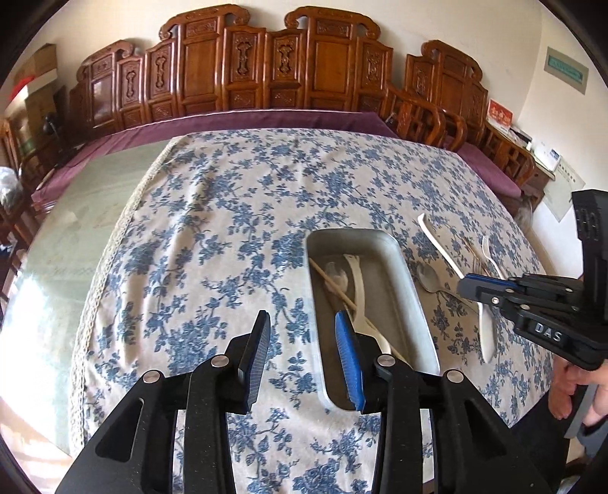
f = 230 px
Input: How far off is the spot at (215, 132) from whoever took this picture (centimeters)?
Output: 57.2 cm
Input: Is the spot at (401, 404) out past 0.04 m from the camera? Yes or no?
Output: Yes
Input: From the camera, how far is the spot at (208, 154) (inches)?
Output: 19.1 in
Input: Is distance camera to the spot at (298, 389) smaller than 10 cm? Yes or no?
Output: No
